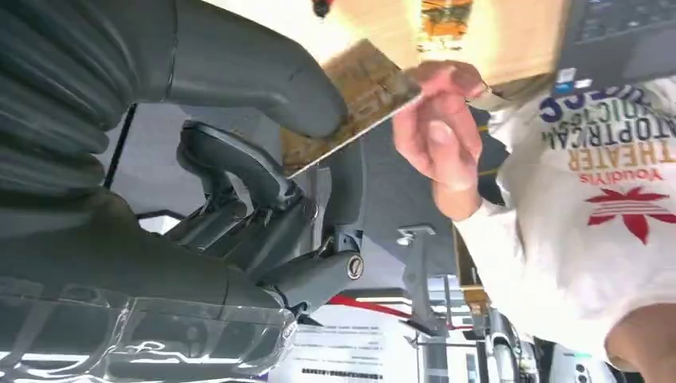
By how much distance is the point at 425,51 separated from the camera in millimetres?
418

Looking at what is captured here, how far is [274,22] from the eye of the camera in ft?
1.276

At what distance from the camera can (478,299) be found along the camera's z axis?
1.936 m

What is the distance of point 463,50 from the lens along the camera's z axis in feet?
1.357

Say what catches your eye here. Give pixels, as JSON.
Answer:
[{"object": "card", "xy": [363, 100]}]

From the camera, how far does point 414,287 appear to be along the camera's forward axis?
2.734m

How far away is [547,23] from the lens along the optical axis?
0.376 meters

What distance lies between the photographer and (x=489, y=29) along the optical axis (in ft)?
1.267

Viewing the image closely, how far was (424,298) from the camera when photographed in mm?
2687
